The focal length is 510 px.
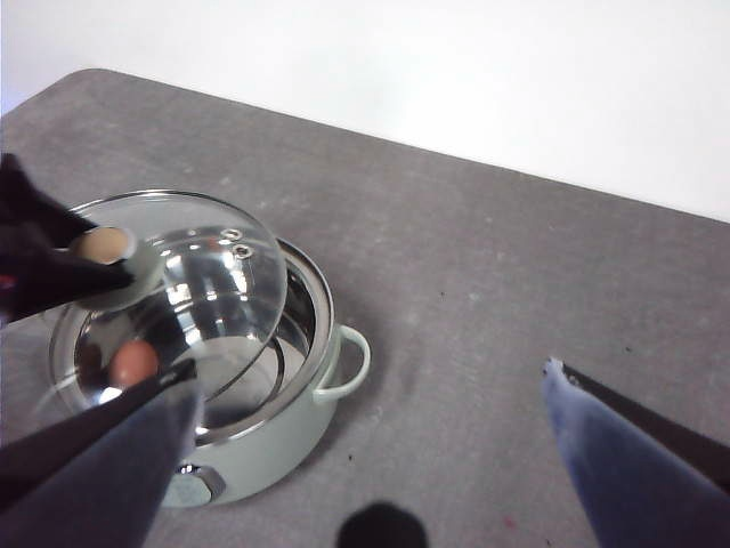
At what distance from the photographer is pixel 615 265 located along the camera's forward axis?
2.274 ft

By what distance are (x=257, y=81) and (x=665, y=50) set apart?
0.618 metres

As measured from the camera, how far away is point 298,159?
0.821m

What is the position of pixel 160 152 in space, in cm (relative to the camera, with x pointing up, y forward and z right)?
(19.0, 81.8, -33.9)

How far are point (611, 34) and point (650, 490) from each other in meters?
0.693

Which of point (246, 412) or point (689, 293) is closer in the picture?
point (246, 412)

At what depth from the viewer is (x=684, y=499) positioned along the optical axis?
83mm

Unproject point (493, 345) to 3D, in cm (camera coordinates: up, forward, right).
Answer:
(-8.6, 60.7, 14.1)

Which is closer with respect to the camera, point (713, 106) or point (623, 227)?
point (713, 106)

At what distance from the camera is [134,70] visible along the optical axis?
3.182 ft

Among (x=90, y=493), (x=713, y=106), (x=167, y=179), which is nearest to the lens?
(x=90, y=493)

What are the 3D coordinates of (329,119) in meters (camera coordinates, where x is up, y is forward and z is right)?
(0.265, 0.892, -0.078)

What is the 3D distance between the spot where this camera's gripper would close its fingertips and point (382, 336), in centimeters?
47.8

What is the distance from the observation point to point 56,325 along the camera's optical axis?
44.0 cm

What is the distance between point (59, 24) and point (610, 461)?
1162 mm

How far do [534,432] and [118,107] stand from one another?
2.762 feet

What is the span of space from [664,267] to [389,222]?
0.375 metres

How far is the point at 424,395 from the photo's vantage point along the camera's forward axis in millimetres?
560

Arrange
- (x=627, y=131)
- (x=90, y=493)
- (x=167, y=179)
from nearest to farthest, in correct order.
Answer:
(x=90, y=493) < (x=627, y=131) < (x=167, y=179)

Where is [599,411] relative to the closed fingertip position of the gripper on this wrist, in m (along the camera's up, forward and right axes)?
(-0.002, -0.029, 0.046)

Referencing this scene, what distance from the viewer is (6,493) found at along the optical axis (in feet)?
0.226

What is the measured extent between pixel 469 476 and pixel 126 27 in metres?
0.913

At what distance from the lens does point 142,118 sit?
0.882 meters

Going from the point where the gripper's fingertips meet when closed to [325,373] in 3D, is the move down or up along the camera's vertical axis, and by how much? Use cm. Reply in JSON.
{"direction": "down", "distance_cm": 6.0}

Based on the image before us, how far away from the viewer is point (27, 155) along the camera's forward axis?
80.0 centimetres

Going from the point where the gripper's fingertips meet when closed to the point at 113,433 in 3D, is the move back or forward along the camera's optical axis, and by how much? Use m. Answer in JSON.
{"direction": "back", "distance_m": 0.043}

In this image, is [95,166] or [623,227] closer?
[623,227]
